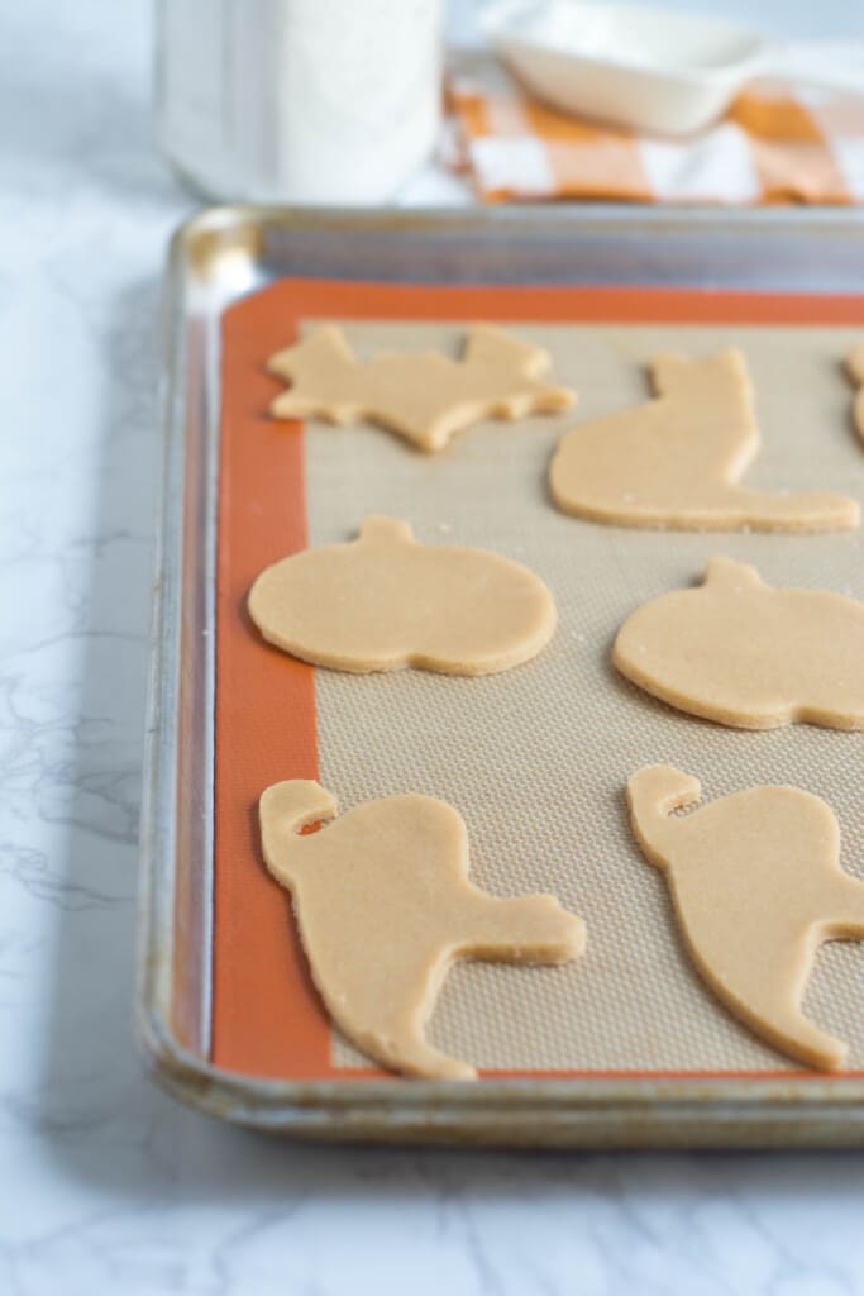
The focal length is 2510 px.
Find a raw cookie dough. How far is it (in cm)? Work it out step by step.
Pixel: (397, 915)
Edge pixels: (266, 791), (476, 1073)
Apparent size = √((476 - 266)² + (1073 - 791)²) = 352 px
True size ≈ 7.9 cm
Depth = focal length × true size / apparent size = 2510 × 7.9 / 352 = 56.3 cm
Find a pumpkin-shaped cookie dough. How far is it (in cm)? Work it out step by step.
Pixel: (401, 605)
Edge pixels: (249, 595), (554, 615)
Apparent size = √((554 - 249)² + (615 - 595)²) = 306 px
True size ≈ 8.0 cm
Depth = focal length × true size / apparent size = 2510 × 8.0 / 306 = 65.6 cm
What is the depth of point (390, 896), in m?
0.569
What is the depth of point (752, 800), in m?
0.601
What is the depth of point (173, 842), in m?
0.571
